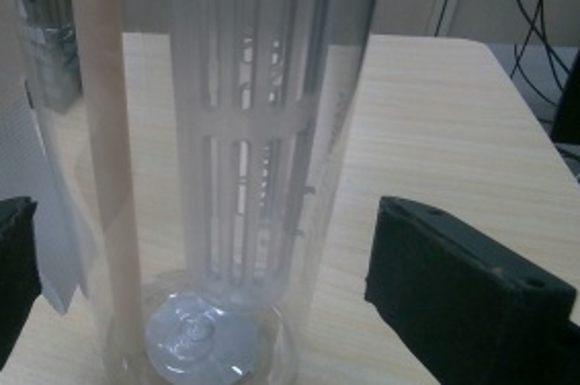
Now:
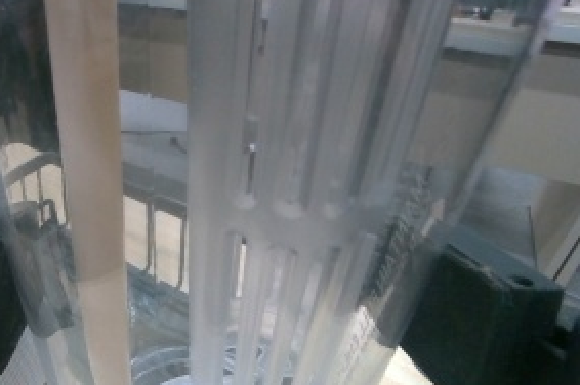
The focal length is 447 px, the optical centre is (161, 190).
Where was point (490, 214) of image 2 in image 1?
hidden
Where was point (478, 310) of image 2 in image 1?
on the gripper
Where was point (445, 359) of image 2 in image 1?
on the gripper
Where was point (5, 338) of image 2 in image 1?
on the gripper
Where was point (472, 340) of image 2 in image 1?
on the gripper
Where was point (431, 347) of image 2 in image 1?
on the gripper
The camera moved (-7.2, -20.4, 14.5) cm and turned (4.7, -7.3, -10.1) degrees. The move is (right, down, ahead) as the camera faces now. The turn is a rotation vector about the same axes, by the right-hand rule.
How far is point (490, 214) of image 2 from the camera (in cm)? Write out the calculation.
Match in image 1: hidden, so can't triangulate
Estimated depth ≈ 170.8 cm
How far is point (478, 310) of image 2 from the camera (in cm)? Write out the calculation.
Match in image 1: it moves with the camera, so can't triangulate
Estimated depth ≈ 6.8 cm
